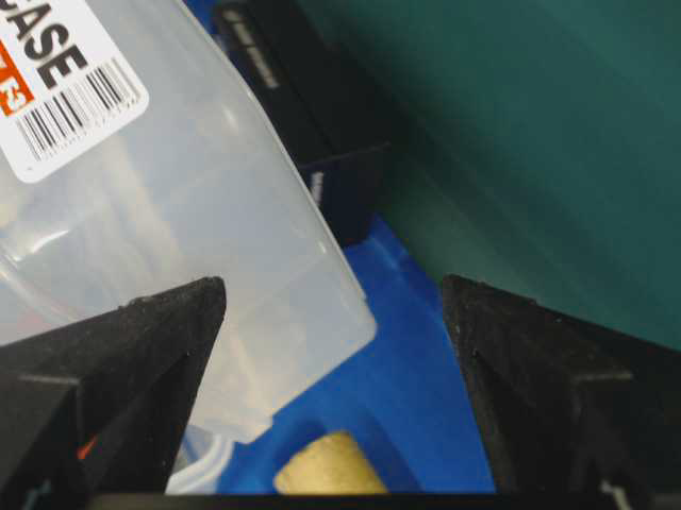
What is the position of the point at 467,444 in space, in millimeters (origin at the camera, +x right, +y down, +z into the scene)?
(70, 96, 369)

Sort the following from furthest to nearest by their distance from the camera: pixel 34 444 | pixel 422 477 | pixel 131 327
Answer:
pixel 422 477, pixel 131 327, pixel 34 444

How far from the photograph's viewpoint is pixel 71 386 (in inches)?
3.44

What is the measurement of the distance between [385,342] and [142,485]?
294 millimetres

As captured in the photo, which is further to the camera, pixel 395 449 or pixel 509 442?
pixel 395 449

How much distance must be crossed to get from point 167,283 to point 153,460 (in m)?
0.197

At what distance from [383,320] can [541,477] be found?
29.7cm

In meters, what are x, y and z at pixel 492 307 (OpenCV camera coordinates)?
(0.028, 0.008, 0.123)

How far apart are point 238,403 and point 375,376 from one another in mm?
95

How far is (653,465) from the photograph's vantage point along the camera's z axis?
7.7 centimetres

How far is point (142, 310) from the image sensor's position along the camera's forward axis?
12.2cm

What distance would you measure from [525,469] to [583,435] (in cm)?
3.3

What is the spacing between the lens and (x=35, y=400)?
0.272 feet

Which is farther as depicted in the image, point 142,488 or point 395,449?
point 395,449

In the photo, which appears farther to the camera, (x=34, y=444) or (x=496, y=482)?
(x=496, y=482)

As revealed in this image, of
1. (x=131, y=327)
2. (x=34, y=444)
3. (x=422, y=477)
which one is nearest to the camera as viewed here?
(x=34, y=444)

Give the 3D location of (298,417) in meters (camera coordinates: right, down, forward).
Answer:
(-0.020, 0.083, 0.375)

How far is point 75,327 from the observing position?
0.365 feet

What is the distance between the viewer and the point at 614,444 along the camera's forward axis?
0.257 feet

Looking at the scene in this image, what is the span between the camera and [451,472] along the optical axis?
1.183 feet

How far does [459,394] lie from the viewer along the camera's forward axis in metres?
0.386

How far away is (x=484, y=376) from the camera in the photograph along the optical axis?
0.428 feet

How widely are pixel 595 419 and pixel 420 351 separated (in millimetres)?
320
